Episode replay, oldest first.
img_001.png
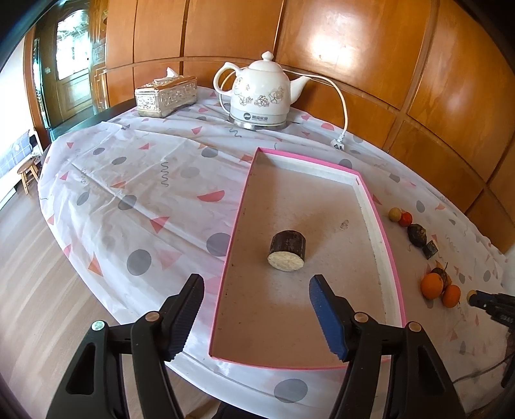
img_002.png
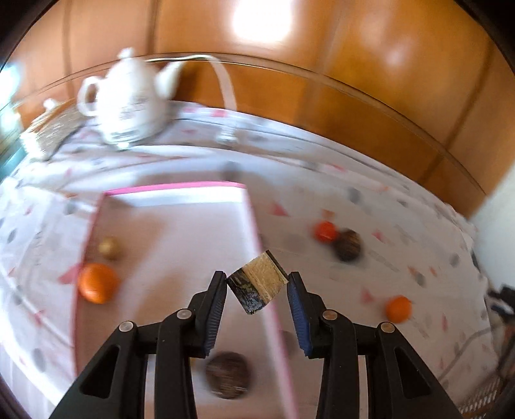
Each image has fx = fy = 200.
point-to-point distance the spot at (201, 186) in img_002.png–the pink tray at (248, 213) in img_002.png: 7 centimeters
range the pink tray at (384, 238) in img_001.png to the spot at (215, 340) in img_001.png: 23 centimeters
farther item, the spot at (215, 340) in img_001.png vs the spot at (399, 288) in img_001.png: the spot at (399, 288) in img_001.png
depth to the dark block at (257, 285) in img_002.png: 10 centimeters
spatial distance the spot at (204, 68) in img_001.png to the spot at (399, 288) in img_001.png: 79 centimeters
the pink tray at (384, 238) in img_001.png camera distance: 22 centimeters
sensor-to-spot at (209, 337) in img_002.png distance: 7 centimeters
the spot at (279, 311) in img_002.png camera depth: 19 centimeters
